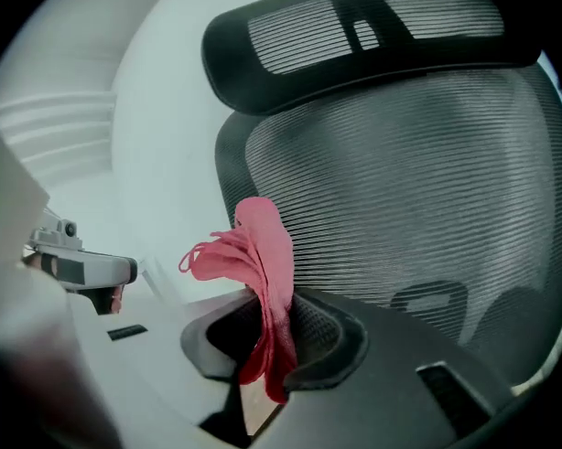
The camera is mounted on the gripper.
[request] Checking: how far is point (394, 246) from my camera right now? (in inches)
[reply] 3.8 in
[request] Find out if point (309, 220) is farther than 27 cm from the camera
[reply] no
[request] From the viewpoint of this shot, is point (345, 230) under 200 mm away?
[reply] yes
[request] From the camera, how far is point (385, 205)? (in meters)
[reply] 0.097 m
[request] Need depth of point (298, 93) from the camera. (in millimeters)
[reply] 95 mm
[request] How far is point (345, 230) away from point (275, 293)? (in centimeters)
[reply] 7.9 cm
